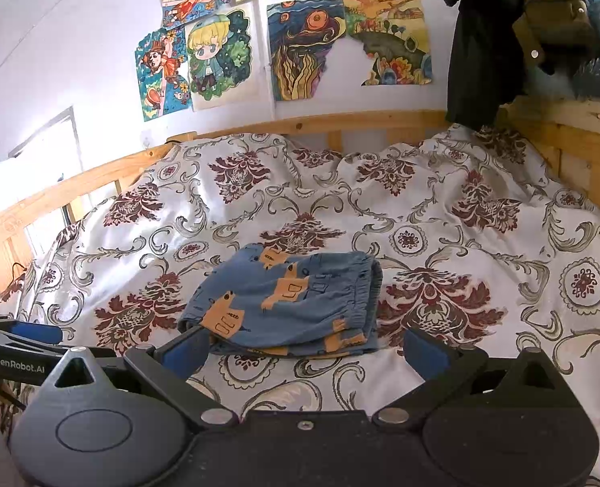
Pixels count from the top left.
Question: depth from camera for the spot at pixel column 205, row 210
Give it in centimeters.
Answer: Approximately 66.2 cm

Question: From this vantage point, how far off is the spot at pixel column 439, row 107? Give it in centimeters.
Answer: Approximately 86.0 cm

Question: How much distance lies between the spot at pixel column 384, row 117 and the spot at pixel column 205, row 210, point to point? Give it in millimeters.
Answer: Approximately 612 mm

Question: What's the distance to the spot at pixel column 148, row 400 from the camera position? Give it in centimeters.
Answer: Approximately 5.5 cm

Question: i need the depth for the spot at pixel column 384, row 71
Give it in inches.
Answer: Approximately 33.5 in

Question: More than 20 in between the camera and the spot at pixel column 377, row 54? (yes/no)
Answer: Yes

